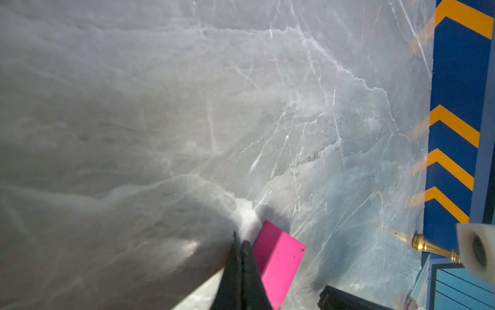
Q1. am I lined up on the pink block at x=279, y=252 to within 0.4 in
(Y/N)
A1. N

